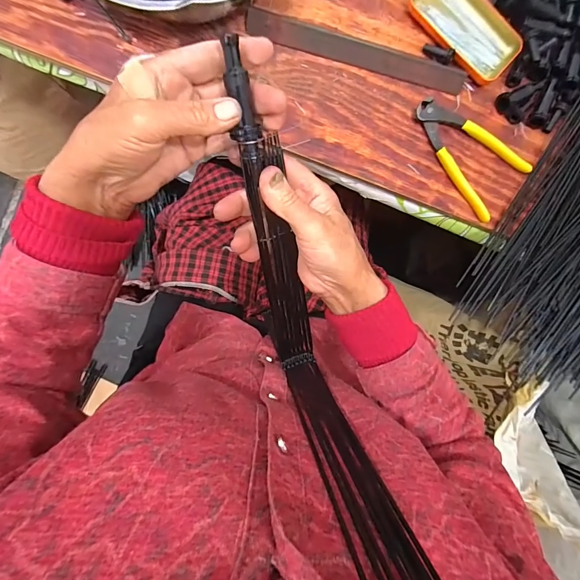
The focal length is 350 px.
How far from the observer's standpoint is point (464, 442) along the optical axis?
0.311 m

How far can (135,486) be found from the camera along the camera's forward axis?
0.181 metres

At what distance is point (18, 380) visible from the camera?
287mm

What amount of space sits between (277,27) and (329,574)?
1.584 ft

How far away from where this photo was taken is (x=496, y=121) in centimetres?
42.1

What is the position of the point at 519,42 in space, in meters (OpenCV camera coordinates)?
(0.290, -0.312, 0.400)

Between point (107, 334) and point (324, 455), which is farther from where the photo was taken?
point (107, 334)

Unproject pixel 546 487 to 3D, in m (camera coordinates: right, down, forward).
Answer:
(0.395, 0.302, 0.529)

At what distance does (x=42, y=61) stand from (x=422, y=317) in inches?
28.41

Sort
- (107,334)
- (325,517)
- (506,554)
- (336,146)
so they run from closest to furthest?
(325,517) < (506,554) < (336,146) < (107,334)

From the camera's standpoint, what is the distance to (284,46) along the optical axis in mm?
395

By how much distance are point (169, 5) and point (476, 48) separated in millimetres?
365

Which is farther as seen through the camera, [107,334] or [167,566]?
[107,334]

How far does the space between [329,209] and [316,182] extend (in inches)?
1.00

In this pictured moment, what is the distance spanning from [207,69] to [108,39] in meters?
0.234

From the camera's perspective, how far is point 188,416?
222mm

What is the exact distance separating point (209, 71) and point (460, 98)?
337 mm

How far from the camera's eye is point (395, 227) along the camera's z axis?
1218 millimetres

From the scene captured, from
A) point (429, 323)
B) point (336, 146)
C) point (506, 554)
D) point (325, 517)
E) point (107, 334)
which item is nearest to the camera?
point (325, 517)

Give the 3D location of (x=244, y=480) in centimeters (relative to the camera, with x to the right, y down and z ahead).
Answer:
(-2.3, 9.9, 19.4)

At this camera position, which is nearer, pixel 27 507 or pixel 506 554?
pixel 27 507

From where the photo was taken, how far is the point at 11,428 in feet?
0.810

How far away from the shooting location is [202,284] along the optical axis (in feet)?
1.806
